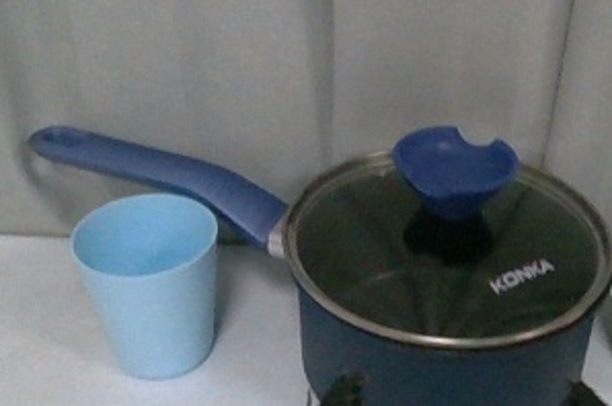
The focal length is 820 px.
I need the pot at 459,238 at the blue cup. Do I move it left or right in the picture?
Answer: Left
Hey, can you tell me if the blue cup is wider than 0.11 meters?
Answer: No
